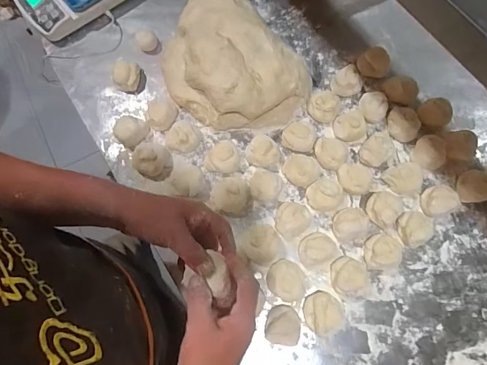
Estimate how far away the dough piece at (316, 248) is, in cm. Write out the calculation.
Edge pixels: (298, 251), (339, 251)
Actual size ≈ 6.2 cm
Size in pixels = 339 - 298 = 41 px
Focal length ≈ 350 px
Distance from the camera = focal length * actual size / size in pixels = 350 * 6.2 / 41 = 52.9 cm
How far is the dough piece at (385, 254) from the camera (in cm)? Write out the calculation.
Edge pixels: (363, 251), (402, 251)
Actual size ≈ 6.0 cm
Size in pixels = 402 - 363 = 39 px
Distance from the camera = focal length * actual size / size in pixels = 350 * 6.0 / 39 = 53.8 cm
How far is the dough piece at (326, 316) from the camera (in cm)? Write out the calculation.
Edge pixels: (323, 290), (323, 336)
Actual size ≈ 6.5 cm
Size in pixels = 336 - 290 = 46 px
Distance from the camera = focal length * actual size / size in pixels = 350 * 6.5 / 46 = 49.5 cm
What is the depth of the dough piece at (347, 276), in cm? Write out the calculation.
Edge pixels: (349, 257), (349, 296)
Actual size ≈ 5.7 cm
Size in pixels = 296 - 257 = 39 px
Distance from the camera = focal length * actual size / size in pixels = 350 * 5.7 / 39 = 51.2 cm
